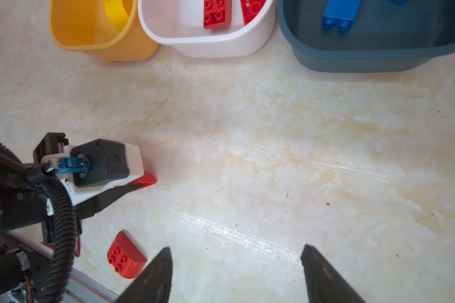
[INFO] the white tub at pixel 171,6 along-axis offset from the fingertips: 10.2 in
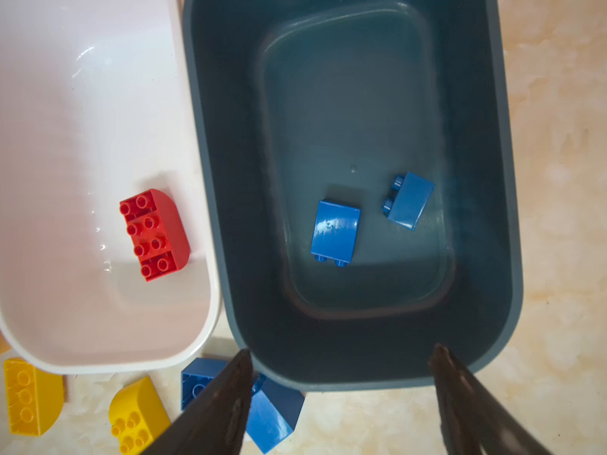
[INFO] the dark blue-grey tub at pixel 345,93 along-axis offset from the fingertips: 6.0 in
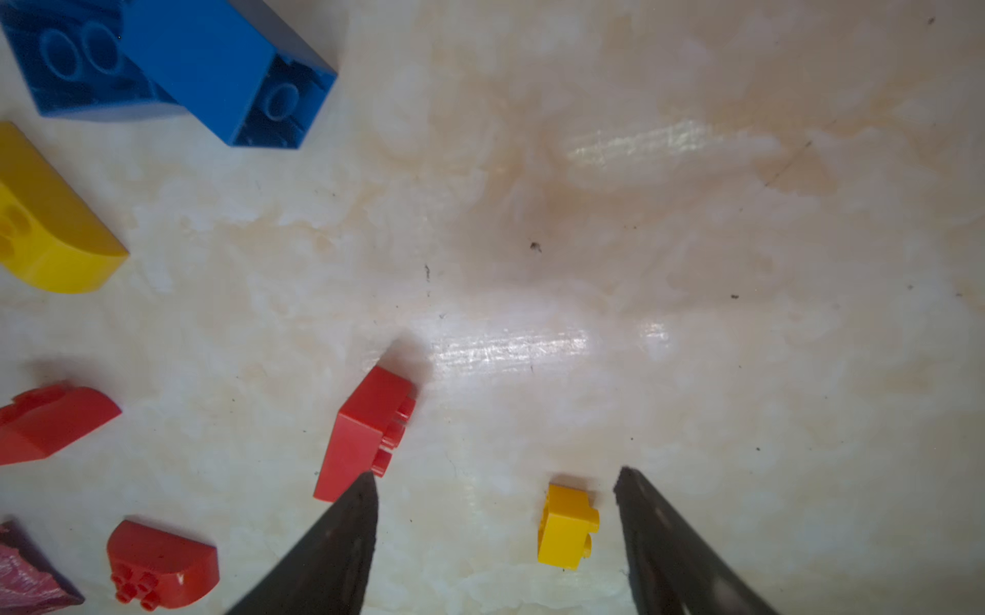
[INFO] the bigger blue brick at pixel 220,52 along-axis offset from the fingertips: 2.1 in
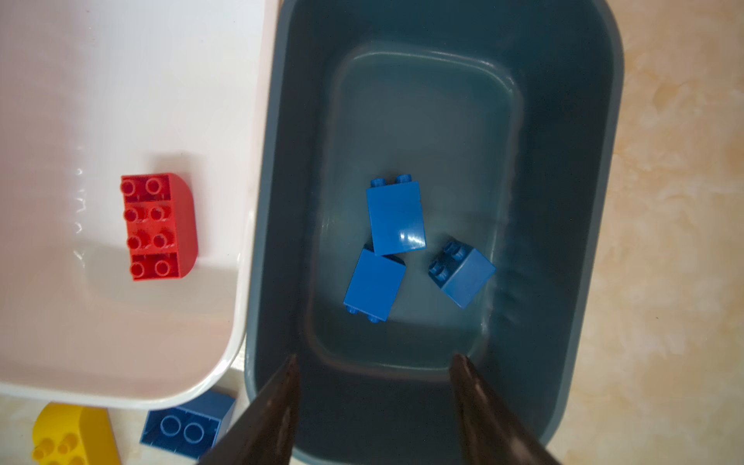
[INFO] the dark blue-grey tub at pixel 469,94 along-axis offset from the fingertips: 5.5 in
